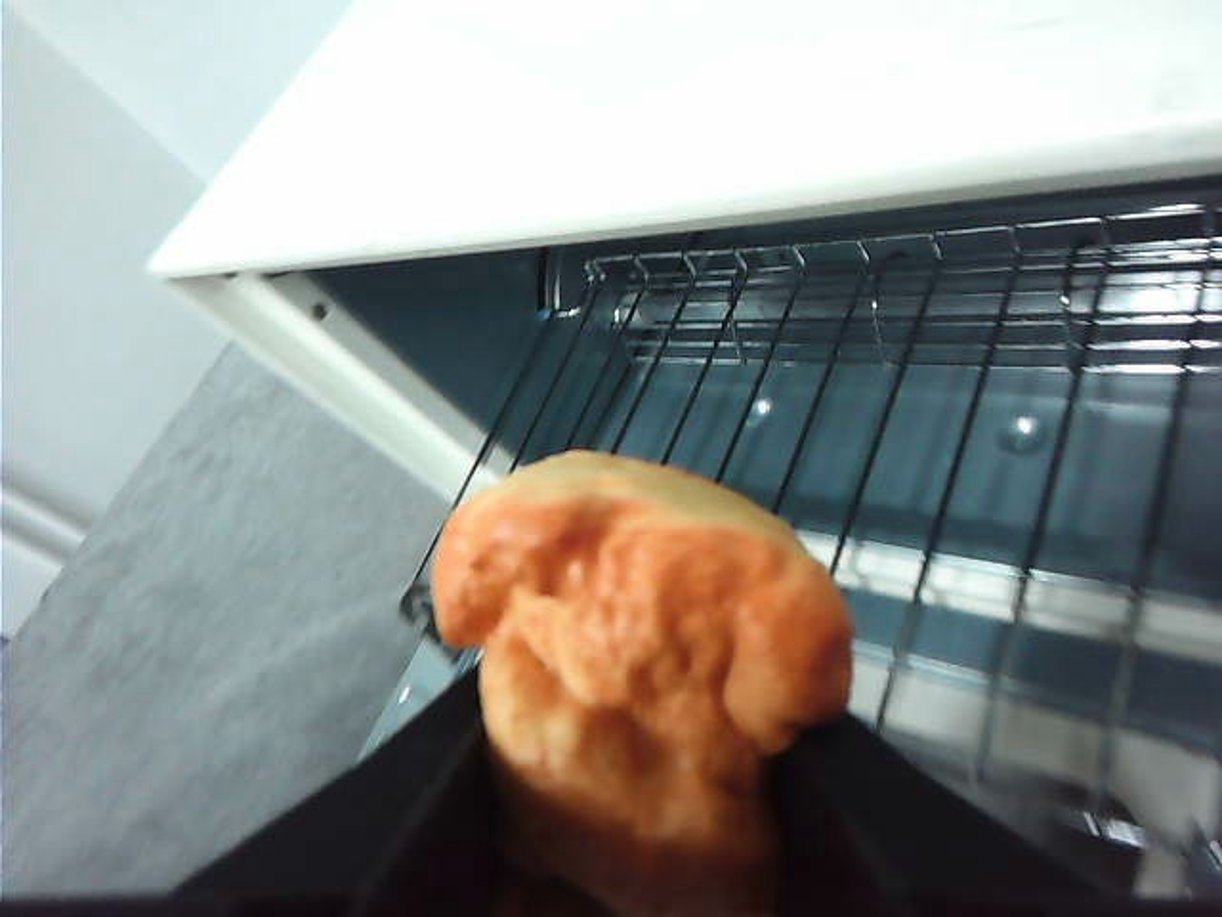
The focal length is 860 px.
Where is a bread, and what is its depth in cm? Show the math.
Position in the image: (663, 635)
Opposite edges: (437, 612), (788, 744)
Size in pixels = sqrt((788 - 437)**2 + (744 - 612)**2) = 375 px
Real size ~ 3.9 cm
Distance from the camera = focal length * real size / size in pixels = 860 * 3.9 / 375 = 8.9 cm
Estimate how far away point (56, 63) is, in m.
1.21
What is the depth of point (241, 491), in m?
0.60
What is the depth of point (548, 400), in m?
0.37
